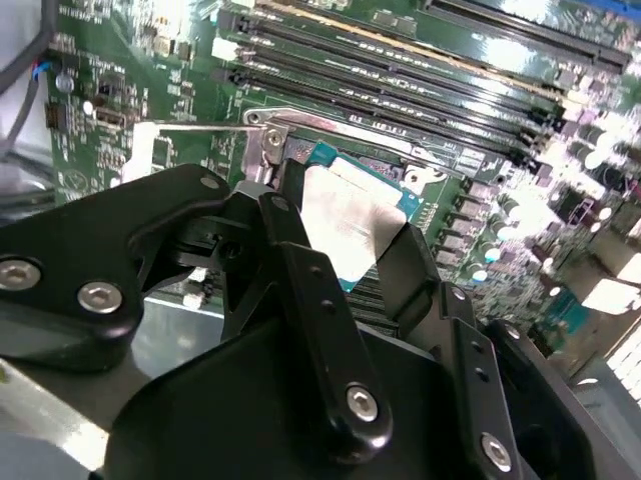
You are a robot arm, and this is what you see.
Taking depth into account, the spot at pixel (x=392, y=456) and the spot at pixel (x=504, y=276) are 19.1 cm apart.
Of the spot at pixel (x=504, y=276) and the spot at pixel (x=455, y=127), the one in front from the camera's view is the spot at pixel (x=455, y=127).
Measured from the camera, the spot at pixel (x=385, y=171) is 19.6 cm away.
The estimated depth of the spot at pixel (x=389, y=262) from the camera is 15.7 cm.
